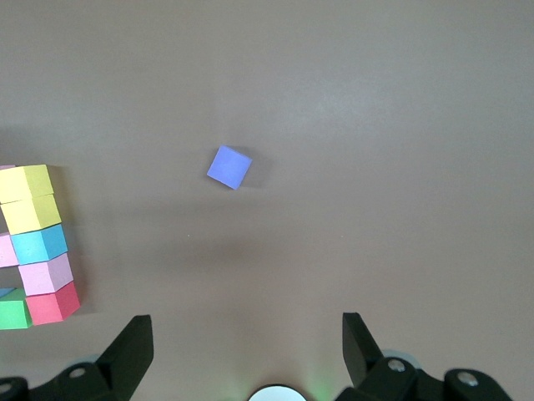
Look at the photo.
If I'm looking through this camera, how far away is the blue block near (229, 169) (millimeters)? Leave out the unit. 574
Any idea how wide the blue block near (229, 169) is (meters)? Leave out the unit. 0.060
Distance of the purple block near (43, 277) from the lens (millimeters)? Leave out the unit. 617
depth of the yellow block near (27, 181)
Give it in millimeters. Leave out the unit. 586
